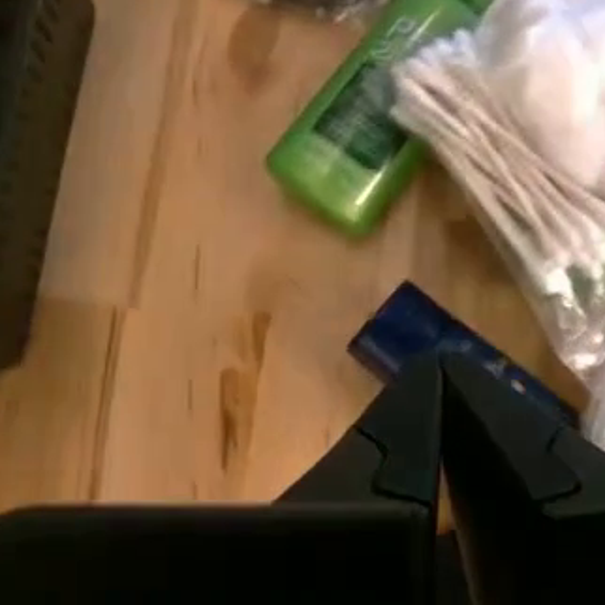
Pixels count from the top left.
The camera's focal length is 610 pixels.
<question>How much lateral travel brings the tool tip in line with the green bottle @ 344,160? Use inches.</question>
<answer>0.9 to the left</answer>
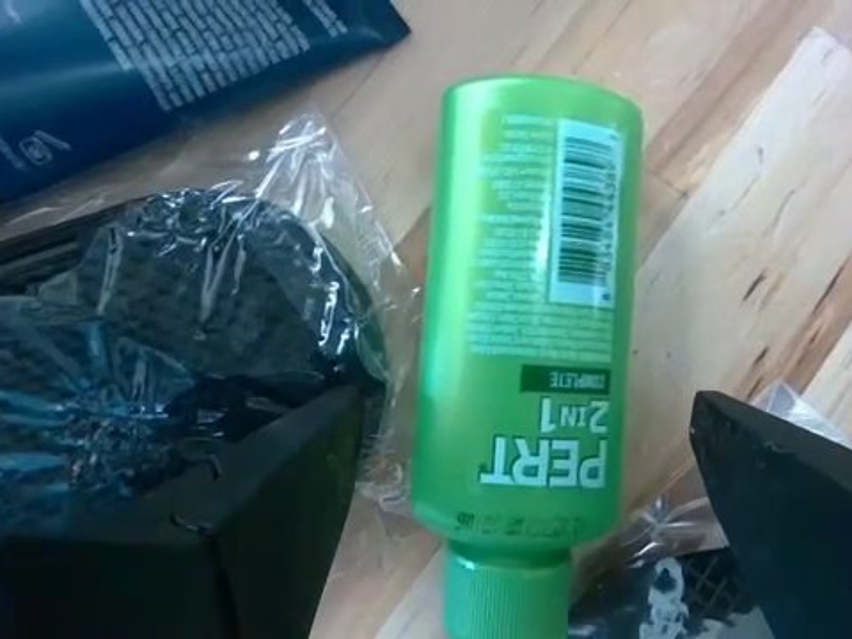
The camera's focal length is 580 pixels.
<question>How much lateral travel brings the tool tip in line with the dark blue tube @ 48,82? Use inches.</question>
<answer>3.2 to the left</answer>
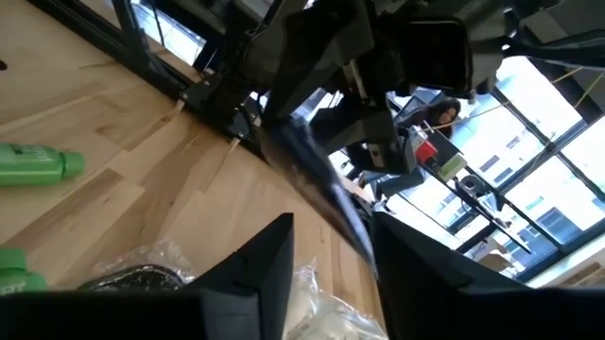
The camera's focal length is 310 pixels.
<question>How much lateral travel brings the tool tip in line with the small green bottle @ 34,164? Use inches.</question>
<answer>9.2 to the left</answer>
